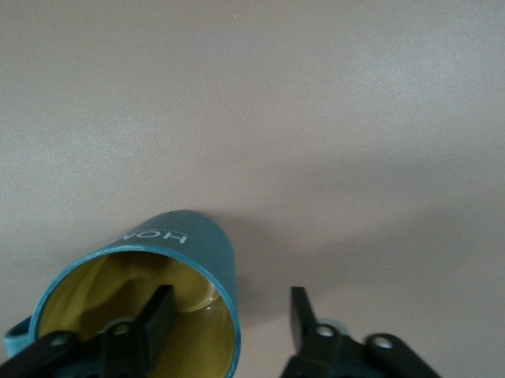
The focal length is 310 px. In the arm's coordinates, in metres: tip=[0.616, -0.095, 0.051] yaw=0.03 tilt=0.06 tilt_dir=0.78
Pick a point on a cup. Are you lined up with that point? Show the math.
Cup: at (184, 243)
Where the gripper would land: (234, 301)
Gap right in the image: about -0.021 m
Gap up in the image: about 0.039 m
Image right, in the arm's axes = (cos(yaw), sin(yaw)) = (cos(0.03), sin(0.03)) = (1.000, 0.030)
Image up, in the arm's axes = (-sin(yaw), cos(yaw)) = (-0.030, 1.000)
Move = gap right * image right + gap up * image up = -0.021 * (1.000, 0.030) + 0.039 * (-0.030, 1.000) = (-0.022, 0.038) m
Goal = tip + move = (0.616, -0.095) + (-0.022, 0.038) = (0.594, -0.057) m
Length of the move = sqrt((-0.022)^2 + 0.038^2) = 0.044 m
Lined up (within 0.02 m)? 0.044 >= 0.02, so no
